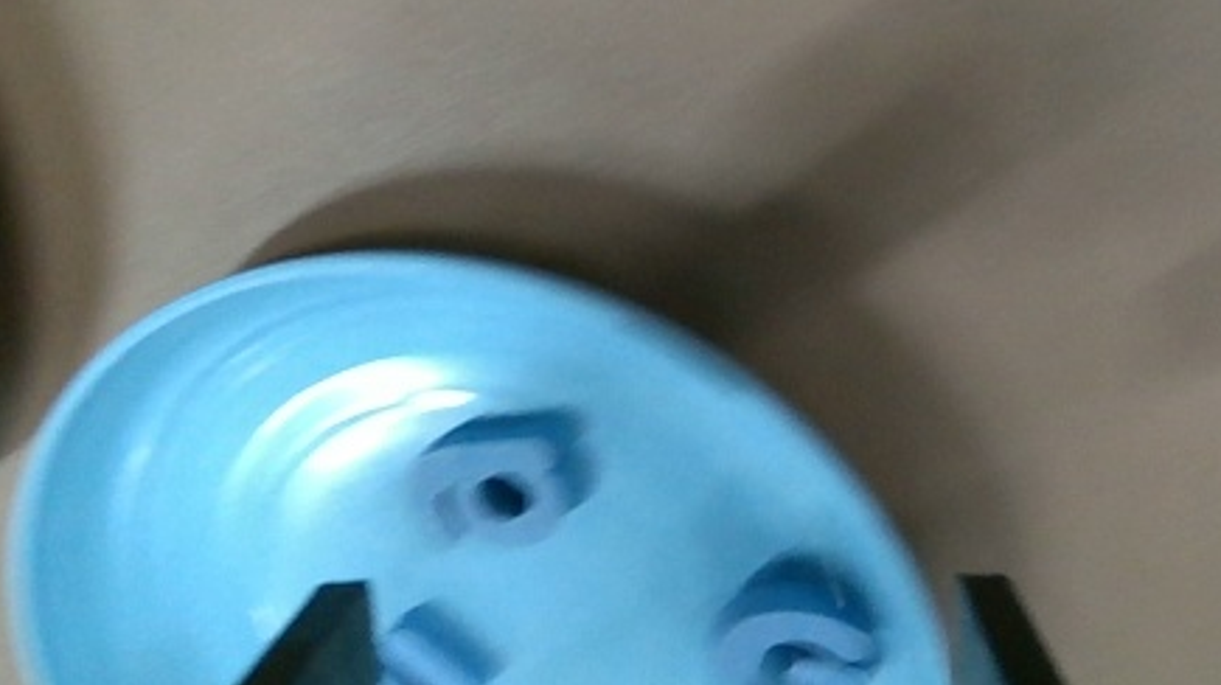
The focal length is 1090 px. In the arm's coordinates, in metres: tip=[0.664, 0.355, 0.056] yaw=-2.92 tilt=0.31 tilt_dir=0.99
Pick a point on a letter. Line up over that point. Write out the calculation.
Letter: pixel (792, 627)
Spot straight below the gripper: (726, 469)
Offset right in the picture: about 0.014 m
Offset up in the picture: about -0.025 m
Picture right, in the arm's axes = (cos(yaw), sin(yaw)) = (cos(-2.92), sin(-2.92)) = (-0.976, -0.220)
Picture up, in the arm's axes = (-sin(yaw), cos(yaw)) = (0.220, -0.976)
Move = offset right * picture right + offset up * picture up = 0.014 * (-0.976, -0.220) + (-0.025) * (0.220, -0.976) = (-0.019, 0.021) m
Target = tip + move = (0.664, 0.355) + (-0.019, 0.021) = (0.645, 0.376) m
Length of the move = sqrt((-0.019)^2 + 0.021^2) = 0.028 m
Lined up before the move (within 0.02 m)? 0.028 >= 0.02, so no
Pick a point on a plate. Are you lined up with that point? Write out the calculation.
Plate: pixel (206, 456)
Spot straight below the gripper: (726, 469)
Offset right in the picture: about -0.103 m
Offset up in the picture: about -0.005 m
Picture right, in the arm's axes = (cos(yaw), sin(yaw)) = (cos(-2.92), sin(-2.92)) = (-0.976, -0.220)
Picture up, in the arm's axes = (-sin(yaw), cos(yaw)) = (0.220, -0.976)
Move = offset right * picture right + offset up * picture up = -0.103 * (-0.976, -0.220) + (-0.005) * (0.220, -0.976) = (0.099, 0.028) m
Target = tip + move = (0.664, 0.355) + (0.099, 0.028) = (0.763, 0.383) m
Length of the move = sqrt(0.099^2 + 0.028^2) = 0.103 m
Lined up (within 0.02 m)? 0.103 >= 0.02, so no
